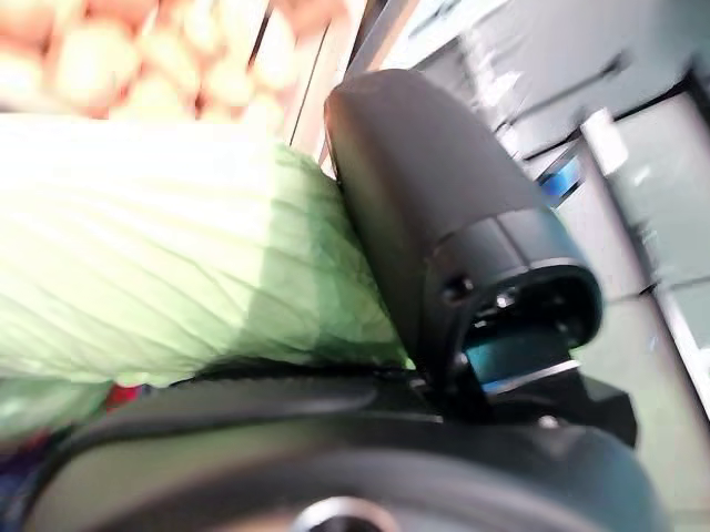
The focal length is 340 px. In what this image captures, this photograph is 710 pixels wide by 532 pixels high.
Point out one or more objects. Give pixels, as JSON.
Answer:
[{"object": "green leaves", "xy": [166, 267]}]

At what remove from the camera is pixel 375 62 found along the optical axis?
47.3 cm
